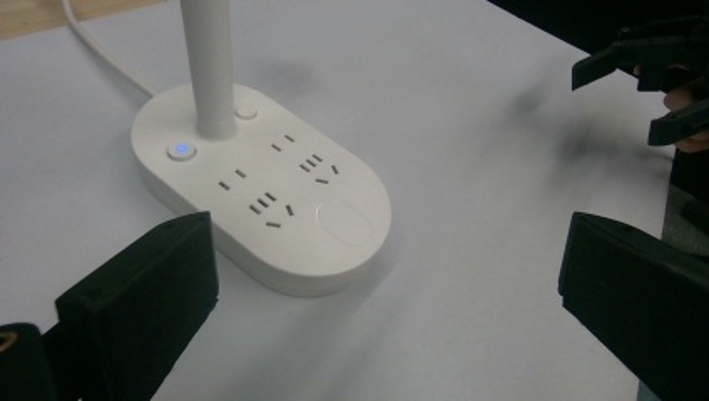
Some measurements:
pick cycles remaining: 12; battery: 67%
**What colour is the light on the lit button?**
Blue.

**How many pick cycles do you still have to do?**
I have 12 pick cycles remaining.

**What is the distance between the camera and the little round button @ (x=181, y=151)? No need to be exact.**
214 mm.

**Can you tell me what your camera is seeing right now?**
I see a white power strip base with an upright post and a cable on a pale tabletop, with dark gripper jaws at either side and another dark gripper-like device at the upper right.

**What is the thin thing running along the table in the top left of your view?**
It is a white cable.

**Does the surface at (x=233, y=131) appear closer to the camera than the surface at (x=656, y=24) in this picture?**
Yes.

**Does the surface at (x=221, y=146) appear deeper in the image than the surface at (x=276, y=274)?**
Yes.

